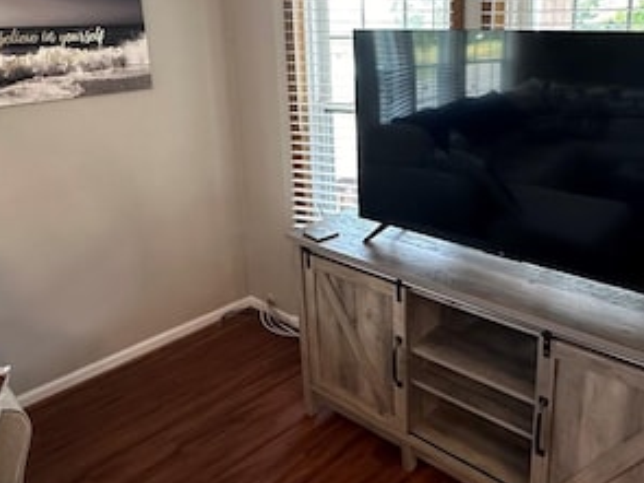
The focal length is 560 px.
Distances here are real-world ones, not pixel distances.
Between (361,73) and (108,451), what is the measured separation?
179 centimetres

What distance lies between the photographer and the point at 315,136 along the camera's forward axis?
2.77 m

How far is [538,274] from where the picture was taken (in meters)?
1.82

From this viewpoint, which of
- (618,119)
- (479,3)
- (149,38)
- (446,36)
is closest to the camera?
(618,119)

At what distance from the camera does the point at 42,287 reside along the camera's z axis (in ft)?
8.84

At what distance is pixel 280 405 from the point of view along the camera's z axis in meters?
2.63

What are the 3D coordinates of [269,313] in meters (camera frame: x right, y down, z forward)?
(-0.27, 0.38, 3.32)

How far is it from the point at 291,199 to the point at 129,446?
127cm

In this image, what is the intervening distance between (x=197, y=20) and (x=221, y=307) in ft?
5.17

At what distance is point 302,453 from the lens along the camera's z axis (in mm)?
2347

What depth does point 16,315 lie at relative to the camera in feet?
8.70

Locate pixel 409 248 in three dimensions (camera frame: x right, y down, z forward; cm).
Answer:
(34, 1, 210)

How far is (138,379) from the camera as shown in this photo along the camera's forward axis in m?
2.91

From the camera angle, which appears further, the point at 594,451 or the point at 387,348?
the point at 387,348

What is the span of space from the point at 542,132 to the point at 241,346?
2043mm

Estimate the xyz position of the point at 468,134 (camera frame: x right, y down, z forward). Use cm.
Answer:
(49, -36, 178)

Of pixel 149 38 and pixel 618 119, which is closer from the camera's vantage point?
pixel 618 119

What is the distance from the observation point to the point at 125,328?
3.02m

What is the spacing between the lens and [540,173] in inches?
64.2

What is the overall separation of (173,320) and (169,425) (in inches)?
28.2

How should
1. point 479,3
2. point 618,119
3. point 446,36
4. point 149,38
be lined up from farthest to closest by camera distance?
point 149,38 > point 479,3 > point 446,36 > point 618,119

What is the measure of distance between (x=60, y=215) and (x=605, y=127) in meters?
2.28

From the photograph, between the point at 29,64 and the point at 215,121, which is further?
the point at 215,121
